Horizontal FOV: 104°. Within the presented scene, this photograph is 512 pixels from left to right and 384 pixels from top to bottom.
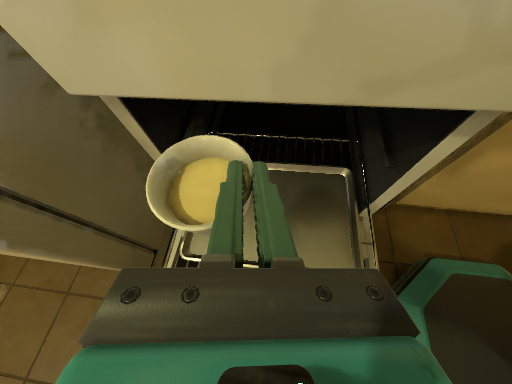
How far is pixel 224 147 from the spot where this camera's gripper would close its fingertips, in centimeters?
3.0

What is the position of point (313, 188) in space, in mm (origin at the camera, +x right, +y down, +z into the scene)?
(146, -9, 511)

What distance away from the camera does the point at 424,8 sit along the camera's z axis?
142 mm

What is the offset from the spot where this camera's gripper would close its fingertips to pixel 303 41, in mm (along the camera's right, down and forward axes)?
(47, -108, 2)

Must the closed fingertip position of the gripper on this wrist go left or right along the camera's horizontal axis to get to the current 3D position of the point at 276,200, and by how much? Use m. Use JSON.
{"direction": "right", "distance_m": 0.019}

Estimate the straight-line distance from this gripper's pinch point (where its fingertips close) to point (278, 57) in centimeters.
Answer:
10.9

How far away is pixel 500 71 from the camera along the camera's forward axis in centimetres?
17.1

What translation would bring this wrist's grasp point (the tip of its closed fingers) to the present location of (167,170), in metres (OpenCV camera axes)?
(-0.069, 0.000, 0.006)

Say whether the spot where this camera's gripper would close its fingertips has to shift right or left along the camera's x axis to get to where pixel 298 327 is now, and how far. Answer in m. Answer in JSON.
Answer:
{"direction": "right", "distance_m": 0.017}

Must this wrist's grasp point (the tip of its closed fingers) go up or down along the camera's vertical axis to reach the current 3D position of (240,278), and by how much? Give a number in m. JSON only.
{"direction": "down", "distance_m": 0.043}

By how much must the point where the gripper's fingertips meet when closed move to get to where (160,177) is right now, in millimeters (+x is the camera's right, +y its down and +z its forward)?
(-72, 6, -1)

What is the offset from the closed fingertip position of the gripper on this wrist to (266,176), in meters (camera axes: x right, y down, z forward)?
(0.015, 0.007, -0.026)

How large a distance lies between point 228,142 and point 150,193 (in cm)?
7.3

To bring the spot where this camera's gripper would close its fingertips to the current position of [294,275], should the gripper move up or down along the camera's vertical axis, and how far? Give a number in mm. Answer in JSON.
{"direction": "down", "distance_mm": 43}

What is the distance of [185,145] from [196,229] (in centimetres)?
7.7

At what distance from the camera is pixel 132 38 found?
0.605 ft

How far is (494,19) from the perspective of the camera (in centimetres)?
14.2

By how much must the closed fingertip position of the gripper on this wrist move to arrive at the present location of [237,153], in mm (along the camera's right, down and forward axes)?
(-8, -14, 3)

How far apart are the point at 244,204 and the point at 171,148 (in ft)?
0.26

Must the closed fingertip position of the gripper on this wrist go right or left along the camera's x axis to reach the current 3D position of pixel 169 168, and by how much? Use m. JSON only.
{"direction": "left", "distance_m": 0.068}
